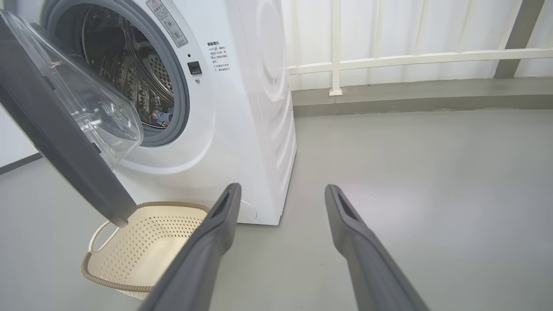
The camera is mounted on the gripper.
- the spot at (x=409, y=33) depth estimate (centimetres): 95.4
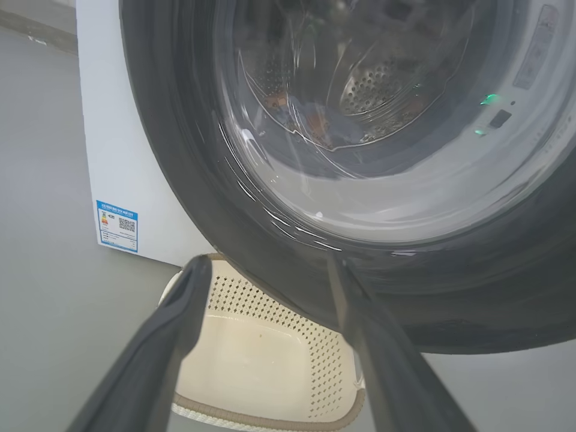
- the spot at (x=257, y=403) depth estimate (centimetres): 44.2
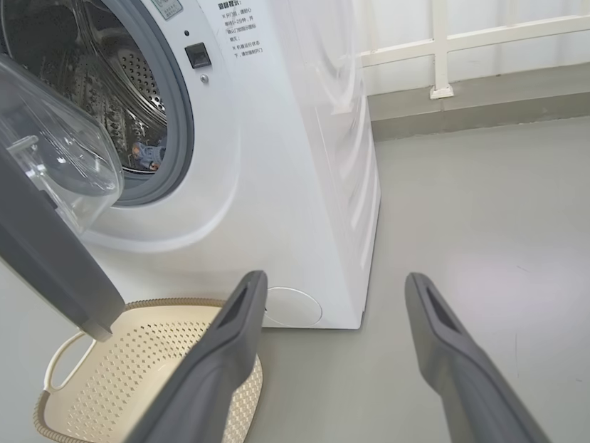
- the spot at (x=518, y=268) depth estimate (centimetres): 55.5
